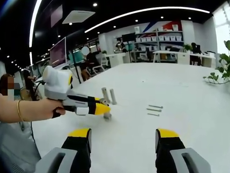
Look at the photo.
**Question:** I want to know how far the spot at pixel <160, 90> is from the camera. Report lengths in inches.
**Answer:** 14.7in

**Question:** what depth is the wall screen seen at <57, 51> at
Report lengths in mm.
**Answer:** 660mm

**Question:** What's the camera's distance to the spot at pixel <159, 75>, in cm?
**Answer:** 55.9cm

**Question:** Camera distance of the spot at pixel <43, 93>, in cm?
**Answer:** 148.2cm

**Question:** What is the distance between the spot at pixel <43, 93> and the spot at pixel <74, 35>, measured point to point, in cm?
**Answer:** 142.9cm

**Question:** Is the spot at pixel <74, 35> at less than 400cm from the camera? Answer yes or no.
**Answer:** Yes

